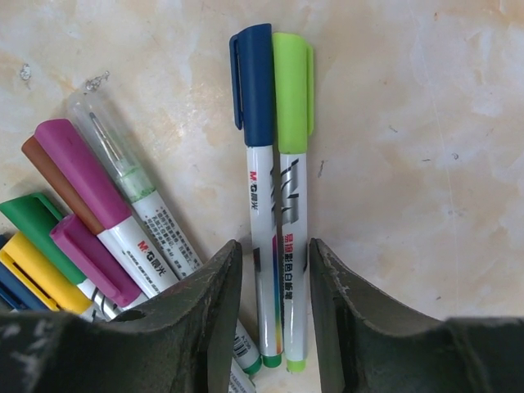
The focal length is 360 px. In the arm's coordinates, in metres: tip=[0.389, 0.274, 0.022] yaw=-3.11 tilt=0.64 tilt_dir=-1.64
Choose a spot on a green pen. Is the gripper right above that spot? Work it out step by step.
Green pen: pixel (30, 210)
Spot straight below the gripper: (275, 247)
Gap right in the image ~ -0.093 m
Gap up in the image ~ 0.019 m
Image right, in the arm's axes = (cos(yaw), sin(yaw)) = (cos(-3.11), sin(-3.11)) = (-1.000, -0.032)
Image up, in the arm's axes = (-sin(yaw), cos(yaw)) = (0.032, -1.000)
Move = gap right * image right + gap up * image up = -0.093 * (-1.000, -0.032) + 0.019 * (0.032, -1.000) = (0.094, -0.016) m
New position = tip + move = (0.389, 0.274) + (0.094, -0.016) = (0.483, 0.258) m
Distance to move = sqrt(0.094**2 + (-0.016)**2) = 0.095 m
Lined up (within 0.02 m)? 0.095 >= 0.02, so no
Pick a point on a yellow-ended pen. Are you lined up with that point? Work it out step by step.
Yellow-ended pen: pixel (20, 257)
Spot straight below the gripper: (275, 247)
Gap right in the image ~ -0.099 m
Gap up in the image ~ 0.000 m
Image right, in the arm's axes = (cos(yaw), sin(yaw)) = (cos(-3.11), sin(-3.11)) = (-1.000, -0.032)
Image up, in the arm's axes = (-sin(yaw), cos(yaw)) = (0.032, -1.000)
Move = gap right * image right + gap up * image up = -0.099 * (-1.000, -0.032) + 0.000 * (0.032, -1.000) = (0.099, 0.003) m
New position = tip + move = (0.389, 0.274) + (0.099, 0.003) = (0.488, 0.277) m
Distance to move = sqrt(0.099**2 + 0.003**2) = 0.099 m
Lined up (within 0.02 m)? 0.099 >= 0.02, so no
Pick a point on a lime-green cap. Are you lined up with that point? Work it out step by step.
Lime-green cap: pixel (293, 52)
Spot straight below the gripper: (275, 247)
Gap right in the image ~ 0.005 m
Gap up in the image ~ 0.075 m
Image right, in the arm's axes = (cos(yaw), sin(yaw)) = (cos(-3.11), sin(-3.11)) = (-1.000, -0.032)
Image up, in the arm's axes = (-sin(yaw), cos(yaw)) = (0.032, -1.000)
Move = gap right * image right + gap up * image up = 0.005 * (-1.000, -0.032) + 0.075 * (0.032, -1.000) = (-0.003, -0.075) m
New position = tip + move = (0.389, 0.274) + (-0.003, -0.075) = (0.386, 0.199) m
Distance to move = sqrt((-0.003)**2 + (-0.075)**2) = 0.075 m
Lined up (within 0.02 m)? 0.075 >= 0.02, so no
